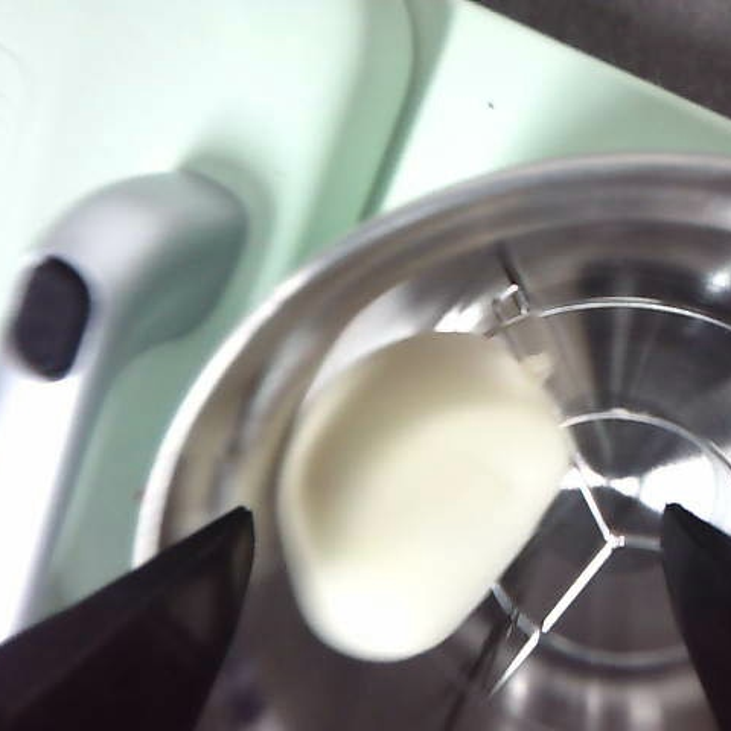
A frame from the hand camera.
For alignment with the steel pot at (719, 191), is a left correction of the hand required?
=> No.
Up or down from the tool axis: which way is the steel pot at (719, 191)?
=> Up.
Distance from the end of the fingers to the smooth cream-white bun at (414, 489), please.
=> Roughly 1.1 cm.
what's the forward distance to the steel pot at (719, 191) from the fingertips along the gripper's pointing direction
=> Approximately 1.6 cm.
